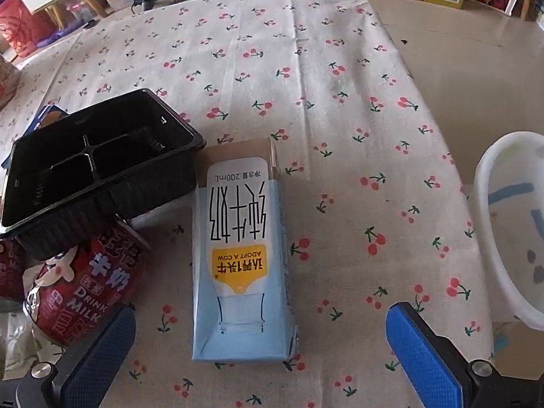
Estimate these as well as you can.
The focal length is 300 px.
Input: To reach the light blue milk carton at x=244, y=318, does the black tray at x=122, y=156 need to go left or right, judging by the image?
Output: right
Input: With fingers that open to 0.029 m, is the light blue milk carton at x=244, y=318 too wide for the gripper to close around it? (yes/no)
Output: yes
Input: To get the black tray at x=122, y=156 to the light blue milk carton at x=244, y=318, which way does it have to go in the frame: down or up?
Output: down
